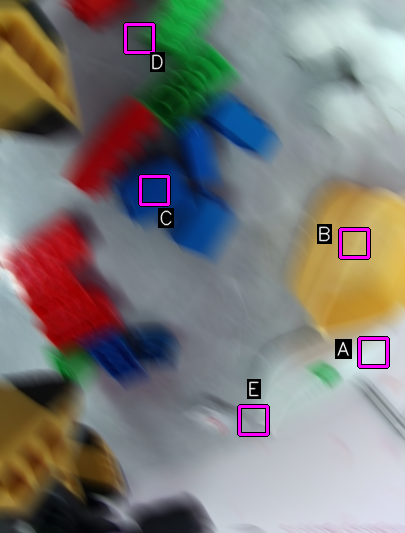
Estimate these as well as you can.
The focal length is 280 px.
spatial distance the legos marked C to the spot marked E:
0.480 metres
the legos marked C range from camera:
0.173 metres
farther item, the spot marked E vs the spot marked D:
the spot marked E
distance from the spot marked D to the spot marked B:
0.316 metres
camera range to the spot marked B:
0.307 metres
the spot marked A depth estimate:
0.406 metres
